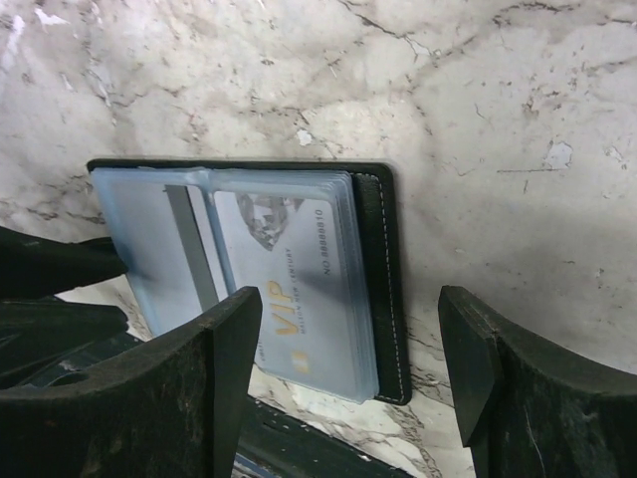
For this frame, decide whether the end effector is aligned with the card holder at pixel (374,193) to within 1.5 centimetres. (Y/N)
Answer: N
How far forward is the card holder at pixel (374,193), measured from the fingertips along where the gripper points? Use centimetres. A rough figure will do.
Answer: 2 centimetres
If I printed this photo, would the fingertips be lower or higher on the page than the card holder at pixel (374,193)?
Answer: lower
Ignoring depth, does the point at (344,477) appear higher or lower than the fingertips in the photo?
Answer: lower
